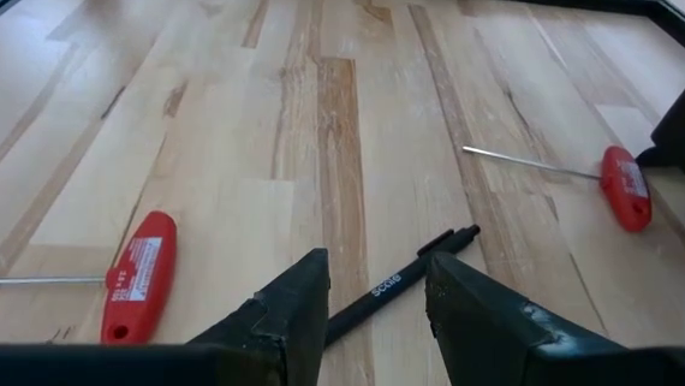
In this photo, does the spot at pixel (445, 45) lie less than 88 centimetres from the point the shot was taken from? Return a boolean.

true

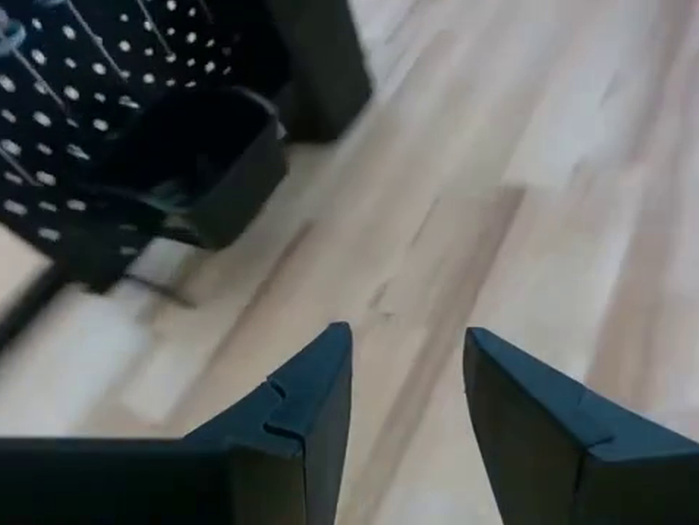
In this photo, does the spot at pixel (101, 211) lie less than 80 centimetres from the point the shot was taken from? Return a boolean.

true

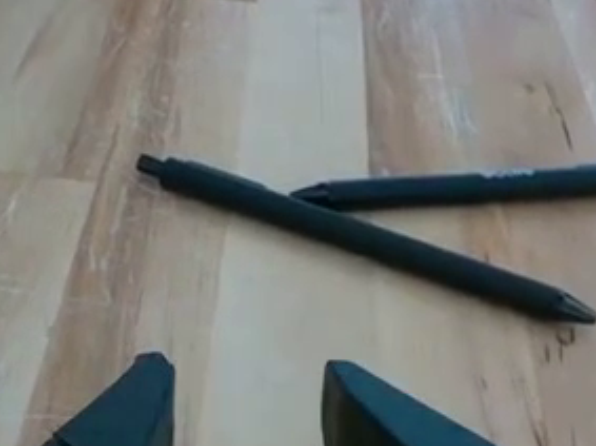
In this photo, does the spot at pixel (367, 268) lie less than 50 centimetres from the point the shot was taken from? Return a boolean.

true

